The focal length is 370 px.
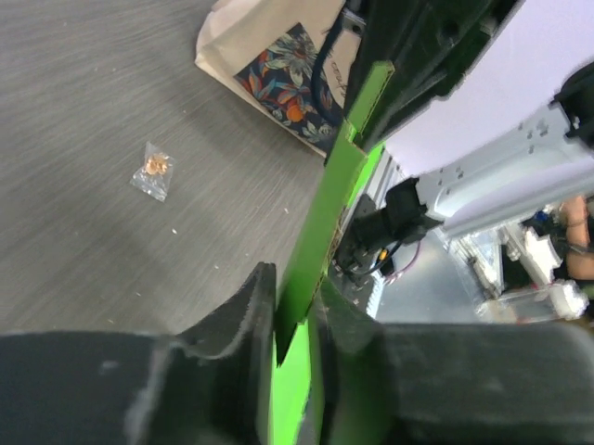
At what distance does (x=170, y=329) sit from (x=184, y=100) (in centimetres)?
29.6

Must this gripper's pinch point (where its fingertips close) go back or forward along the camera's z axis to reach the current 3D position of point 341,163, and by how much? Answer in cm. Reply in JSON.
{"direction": "back", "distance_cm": 4.7}

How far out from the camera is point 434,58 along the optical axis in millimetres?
159

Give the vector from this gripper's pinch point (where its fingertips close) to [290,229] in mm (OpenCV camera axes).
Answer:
(-8, -11, 381)

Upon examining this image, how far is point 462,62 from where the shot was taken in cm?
19.0

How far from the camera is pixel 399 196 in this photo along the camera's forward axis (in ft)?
1.830

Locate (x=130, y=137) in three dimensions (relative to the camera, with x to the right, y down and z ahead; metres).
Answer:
(-0.187, -0.097, 0.405)

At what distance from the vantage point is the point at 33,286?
29.1 cm

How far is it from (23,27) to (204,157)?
0.722 feet

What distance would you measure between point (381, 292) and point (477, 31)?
1.677ft

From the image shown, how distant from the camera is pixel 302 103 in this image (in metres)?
0.547

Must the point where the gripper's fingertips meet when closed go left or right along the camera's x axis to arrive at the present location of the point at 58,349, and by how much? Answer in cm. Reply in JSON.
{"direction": "left", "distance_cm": 1.8}

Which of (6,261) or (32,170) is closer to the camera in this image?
(6,261)

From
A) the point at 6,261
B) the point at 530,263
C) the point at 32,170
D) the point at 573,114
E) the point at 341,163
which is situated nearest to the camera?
the point at 341,163

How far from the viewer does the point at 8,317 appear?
0.273m

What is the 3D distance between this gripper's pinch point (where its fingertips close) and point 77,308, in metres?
0.248

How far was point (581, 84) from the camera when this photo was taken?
1.267 ft

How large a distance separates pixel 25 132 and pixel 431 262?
0.752 m

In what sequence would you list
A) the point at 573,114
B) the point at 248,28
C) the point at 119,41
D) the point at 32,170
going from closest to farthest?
1. the point at 32,170
2. the point at 573,114
3. the point at 119,41
4. the point at 248,28

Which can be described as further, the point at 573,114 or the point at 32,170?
the point at 573,114

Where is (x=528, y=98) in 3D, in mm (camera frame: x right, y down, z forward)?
(442, -241, 691)

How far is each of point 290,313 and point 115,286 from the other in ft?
0.914

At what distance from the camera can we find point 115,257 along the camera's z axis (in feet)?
1.131

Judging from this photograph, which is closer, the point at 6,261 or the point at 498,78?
the point at 6,261

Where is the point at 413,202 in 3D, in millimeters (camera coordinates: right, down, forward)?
(170, -32, 536)

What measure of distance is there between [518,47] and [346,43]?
409 mm

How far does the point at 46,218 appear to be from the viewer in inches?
12.44
